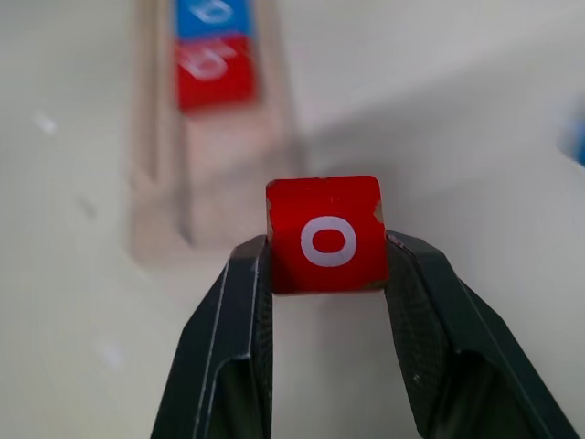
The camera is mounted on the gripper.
point 228,313-point 239,181 closer to camera: point 228,313
additional distance point 239,230 beyond point 321,283: 3cm
point 278,292 camera depth: 9cm
depth reading for point 294,20: 15cm
point 324,175 depth estimate: 13cm
est. distance point 239,230 to point 324,175: 4cm
